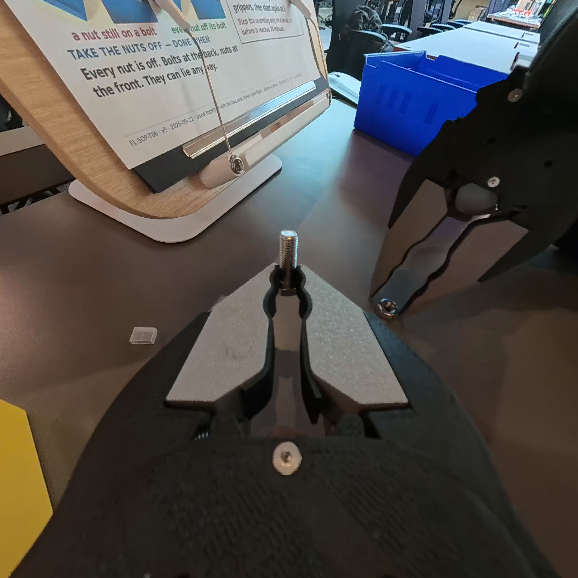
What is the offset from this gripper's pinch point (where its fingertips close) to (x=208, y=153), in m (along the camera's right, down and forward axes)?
(-0.054, -0.076, 0.010)

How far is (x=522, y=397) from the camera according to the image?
0.610ft

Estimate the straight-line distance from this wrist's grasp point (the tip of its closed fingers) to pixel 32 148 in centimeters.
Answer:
39.8

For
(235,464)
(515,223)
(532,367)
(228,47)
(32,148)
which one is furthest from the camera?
(32,148)

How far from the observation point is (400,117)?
0.396m

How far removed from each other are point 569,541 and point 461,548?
19.3 cm

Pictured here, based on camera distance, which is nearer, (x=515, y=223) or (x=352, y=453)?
(x=352, y=453)

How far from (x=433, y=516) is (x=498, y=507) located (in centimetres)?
1.6

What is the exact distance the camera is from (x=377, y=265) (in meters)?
0.207

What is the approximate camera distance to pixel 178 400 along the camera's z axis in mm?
65

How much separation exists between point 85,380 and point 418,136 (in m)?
0.519

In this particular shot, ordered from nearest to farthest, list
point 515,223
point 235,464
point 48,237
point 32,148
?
point 235,464
point 515,223
point 48,237
point 32,148

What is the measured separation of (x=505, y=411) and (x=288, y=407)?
160mm

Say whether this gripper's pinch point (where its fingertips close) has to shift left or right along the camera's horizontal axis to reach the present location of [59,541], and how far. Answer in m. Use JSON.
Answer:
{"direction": "left", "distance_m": 0.040}

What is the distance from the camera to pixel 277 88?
0.223 m

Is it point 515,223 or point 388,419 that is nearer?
point 388,419

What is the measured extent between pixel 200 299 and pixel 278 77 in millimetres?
215

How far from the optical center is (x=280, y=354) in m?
0.185

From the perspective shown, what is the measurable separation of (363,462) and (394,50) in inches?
63.09

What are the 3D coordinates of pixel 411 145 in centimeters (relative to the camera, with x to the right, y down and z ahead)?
(20.8, -24.3, 41.2)

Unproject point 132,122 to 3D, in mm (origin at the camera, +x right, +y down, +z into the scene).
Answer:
(-82, -88, 127)

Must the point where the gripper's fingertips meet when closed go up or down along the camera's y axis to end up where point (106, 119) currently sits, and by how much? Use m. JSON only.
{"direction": "up", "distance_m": 0.068}

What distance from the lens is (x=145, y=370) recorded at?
7.2 centimetres

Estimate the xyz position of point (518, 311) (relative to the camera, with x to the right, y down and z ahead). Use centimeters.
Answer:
(22.4, 2.2, 23.7)

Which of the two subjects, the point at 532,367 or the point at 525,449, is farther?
the point at 532,367

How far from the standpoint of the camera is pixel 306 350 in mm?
79

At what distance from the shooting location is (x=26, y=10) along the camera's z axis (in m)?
0.095
